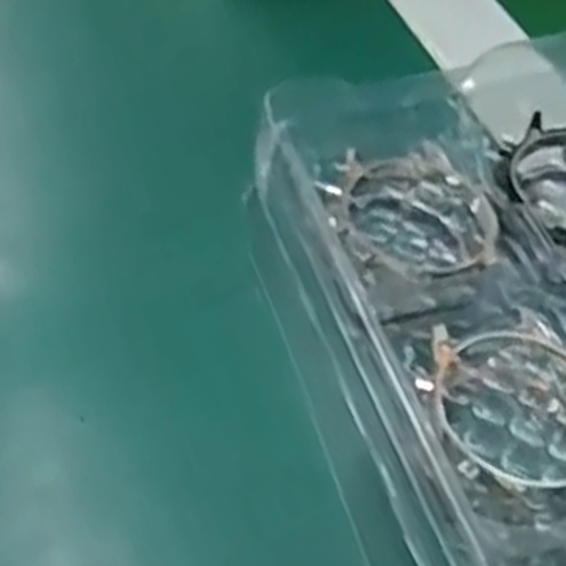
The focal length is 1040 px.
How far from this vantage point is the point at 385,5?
429 mm

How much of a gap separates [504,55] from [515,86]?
0.037ft

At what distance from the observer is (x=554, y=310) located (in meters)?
0.299

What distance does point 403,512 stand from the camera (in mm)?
259

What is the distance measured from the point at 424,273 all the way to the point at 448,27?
6.54 inches

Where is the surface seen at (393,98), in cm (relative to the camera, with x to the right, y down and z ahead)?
(3.6, -6.0, 33.5)

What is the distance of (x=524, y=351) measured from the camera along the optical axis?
0.949ft

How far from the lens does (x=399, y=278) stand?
29.6cm

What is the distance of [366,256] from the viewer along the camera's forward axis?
29.8 centimetres

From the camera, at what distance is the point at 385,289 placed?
29.2 cm

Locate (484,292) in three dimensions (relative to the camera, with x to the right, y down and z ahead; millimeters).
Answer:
(57, 2, 299)

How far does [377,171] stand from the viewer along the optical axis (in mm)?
322

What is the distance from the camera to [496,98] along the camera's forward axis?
0.358 meters

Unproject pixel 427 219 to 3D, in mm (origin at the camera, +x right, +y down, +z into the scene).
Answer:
(44, -20, 320)
